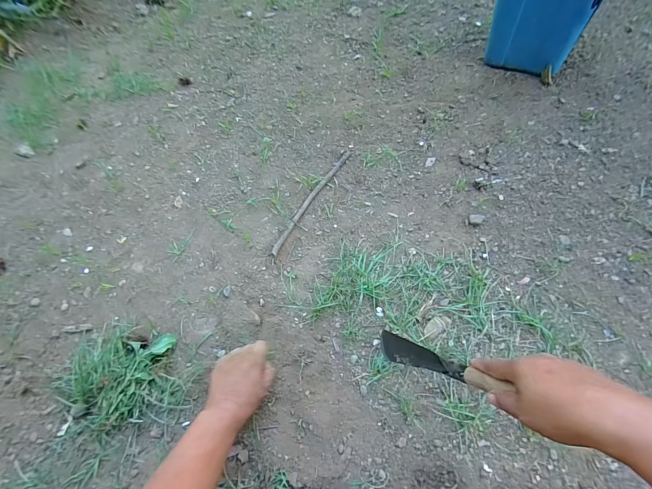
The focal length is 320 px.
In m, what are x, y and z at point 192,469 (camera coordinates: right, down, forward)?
(-0.140, 0.236, 0.334)

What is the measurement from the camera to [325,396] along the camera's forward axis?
0.52m

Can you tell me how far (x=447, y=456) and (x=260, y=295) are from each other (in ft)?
1.29

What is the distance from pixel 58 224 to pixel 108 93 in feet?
1.37

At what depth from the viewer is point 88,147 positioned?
79.9 cm

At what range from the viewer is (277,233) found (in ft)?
2.15

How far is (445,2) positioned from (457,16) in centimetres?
9.4

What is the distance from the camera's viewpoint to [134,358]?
523 mm

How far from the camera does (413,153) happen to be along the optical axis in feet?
2.43

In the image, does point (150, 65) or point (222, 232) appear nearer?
point (222, 232)

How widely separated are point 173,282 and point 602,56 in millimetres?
1196

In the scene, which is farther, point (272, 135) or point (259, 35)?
point (259, 35)

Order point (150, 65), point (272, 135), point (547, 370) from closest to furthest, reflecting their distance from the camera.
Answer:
point (547, 370), point (272, 135), point (150, 65)

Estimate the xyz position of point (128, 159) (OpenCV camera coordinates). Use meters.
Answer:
(-0.469, -0.201, 0.757)

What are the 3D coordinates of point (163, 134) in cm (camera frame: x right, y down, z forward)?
(-40.2, -27.3, 78.6)

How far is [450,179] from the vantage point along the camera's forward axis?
2.262ft

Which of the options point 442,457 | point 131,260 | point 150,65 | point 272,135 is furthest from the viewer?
point 150,65

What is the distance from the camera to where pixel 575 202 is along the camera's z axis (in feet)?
2.11

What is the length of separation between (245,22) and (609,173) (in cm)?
109.0

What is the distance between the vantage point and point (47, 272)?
0.64m

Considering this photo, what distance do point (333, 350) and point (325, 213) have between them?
0.28 m

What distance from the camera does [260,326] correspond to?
0.57 metres

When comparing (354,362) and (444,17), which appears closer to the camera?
(354,362)
